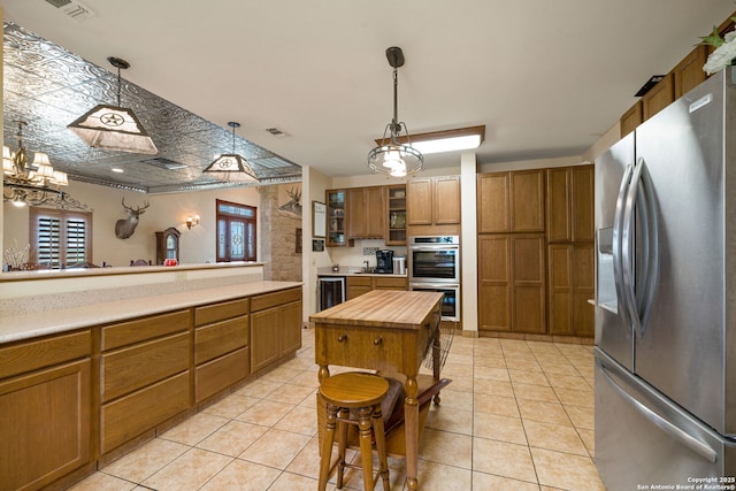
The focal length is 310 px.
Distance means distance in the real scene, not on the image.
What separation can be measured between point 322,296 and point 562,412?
3674 millimetres

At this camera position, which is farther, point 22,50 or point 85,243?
point 85,243

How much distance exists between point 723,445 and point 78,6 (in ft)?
11.3

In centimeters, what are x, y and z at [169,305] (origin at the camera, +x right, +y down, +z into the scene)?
(-147, 44, 228)

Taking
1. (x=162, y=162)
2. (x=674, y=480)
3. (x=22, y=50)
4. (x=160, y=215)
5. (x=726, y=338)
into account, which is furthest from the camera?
(x=160, y=215)

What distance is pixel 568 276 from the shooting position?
4215 mm

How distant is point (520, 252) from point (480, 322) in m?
1.17

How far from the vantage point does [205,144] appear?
4.59m

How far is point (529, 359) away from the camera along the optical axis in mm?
3664

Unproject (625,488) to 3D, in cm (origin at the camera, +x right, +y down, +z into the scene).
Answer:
(113, 107, 135)

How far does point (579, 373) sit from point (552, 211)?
2115 millimetres

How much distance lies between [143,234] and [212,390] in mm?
6590

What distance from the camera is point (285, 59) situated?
2289 millimetres

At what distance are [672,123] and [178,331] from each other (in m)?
2.94

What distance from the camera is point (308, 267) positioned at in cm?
517

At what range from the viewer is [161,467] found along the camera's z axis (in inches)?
73.5

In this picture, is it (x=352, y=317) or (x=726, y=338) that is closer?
(x=726, y=338)

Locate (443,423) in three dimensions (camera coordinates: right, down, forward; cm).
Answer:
(57, 135, 233)

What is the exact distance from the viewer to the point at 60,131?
163 inches

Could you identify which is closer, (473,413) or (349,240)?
(473,413)

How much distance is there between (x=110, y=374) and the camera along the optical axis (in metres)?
1.84

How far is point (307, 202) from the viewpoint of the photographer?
5.16 meters

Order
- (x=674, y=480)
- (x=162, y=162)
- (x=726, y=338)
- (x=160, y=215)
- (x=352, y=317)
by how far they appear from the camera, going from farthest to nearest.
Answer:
(x=160, y=215) > (x=162, y=162) > (x=352, y=317) > (x=674, y=480) > (x=726, y=338)
